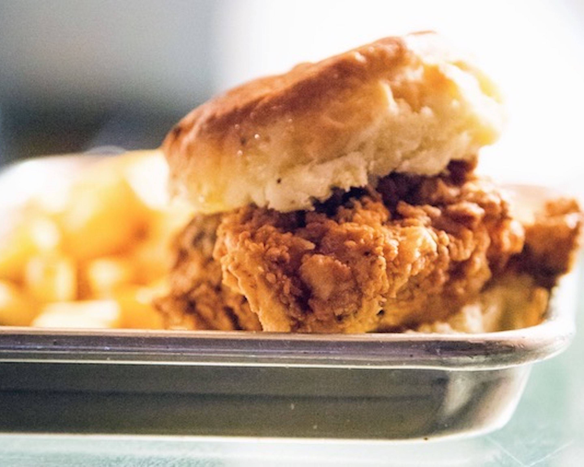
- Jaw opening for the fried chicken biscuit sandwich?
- around 113 mm
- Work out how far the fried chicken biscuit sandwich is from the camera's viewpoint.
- around 337 mm
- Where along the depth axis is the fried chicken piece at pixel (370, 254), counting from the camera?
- around 317 mm
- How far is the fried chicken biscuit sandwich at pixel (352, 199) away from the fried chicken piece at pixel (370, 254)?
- around 26 mm
